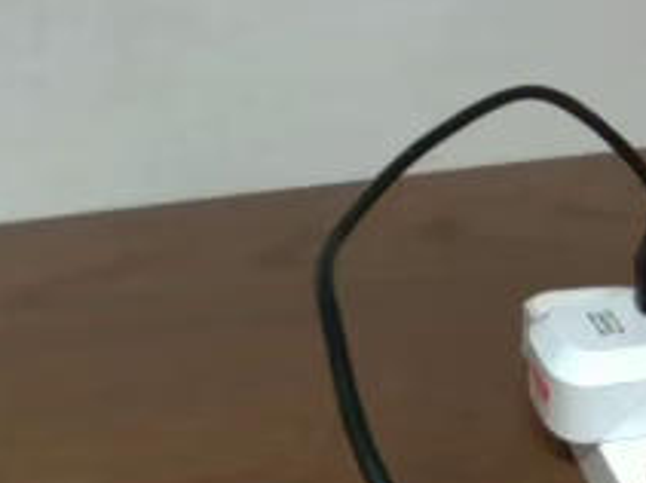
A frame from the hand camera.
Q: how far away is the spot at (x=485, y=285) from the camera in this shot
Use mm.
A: 494mm from the camera.
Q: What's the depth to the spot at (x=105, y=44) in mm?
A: It's roughly 580mm from the lens.
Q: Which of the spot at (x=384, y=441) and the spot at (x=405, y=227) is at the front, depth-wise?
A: The spot at (x=384, y=441) is the nearer one.
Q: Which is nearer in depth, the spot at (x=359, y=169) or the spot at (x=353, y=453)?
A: Pretty sure it's the spot at (x=353, y=453).
